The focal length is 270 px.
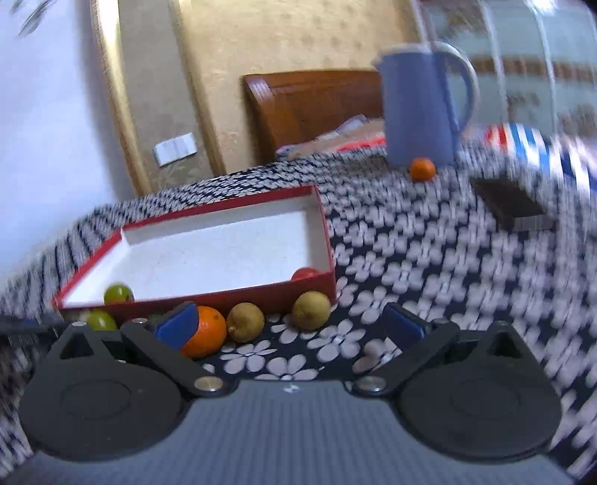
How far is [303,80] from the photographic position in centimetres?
138.5

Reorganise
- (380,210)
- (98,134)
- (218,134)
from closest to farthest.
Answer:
(380,210), (98,134), (218,134)

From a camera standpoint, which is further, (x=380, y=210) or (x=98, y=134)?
(x=98, y=134)

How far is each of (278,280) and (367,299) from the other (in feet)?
0.283

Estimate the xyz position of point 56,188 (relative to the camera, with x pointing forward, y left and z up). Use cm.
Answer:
(82.2, 94.6, 19.2)

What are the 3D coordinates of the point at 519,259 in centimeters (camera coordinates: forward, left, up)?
(19.2, -21.4, -2.2)

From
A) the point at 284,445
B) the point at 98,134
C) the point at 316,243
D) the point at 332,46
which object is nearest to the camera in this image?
the point at 284,445

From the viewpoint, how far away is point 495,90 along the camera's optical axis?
88.35 inches

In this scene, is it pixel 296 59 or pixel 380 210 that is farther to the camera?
pixel 296 59

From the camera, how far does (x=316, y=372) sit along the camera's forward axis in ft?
0.502

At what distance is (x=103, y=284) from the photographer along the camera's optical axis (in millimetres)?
318

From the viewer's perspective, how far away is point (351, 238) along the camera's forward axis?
29.4 cm

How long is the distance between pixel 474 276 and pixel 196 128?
3.894 ft

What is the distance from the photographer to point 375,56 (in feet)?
6.052

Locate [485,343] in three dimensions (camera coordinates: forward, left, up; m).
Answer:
(0.062, -0.057, -0.032)

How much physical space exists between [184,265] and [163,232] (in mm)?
114

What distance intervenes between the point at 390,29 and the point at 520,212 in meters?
2.596

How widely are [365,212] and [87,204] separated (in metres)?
1.119

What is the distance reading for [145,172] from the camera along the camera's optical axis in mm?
1002

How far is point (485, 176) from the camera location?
0.374 m

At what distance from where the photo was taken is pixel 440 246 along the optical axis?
24.7 centimetres

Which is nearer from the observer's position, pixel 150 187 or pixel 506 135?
pixel 150 187

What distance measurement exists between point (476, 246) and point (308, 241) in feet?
0.590
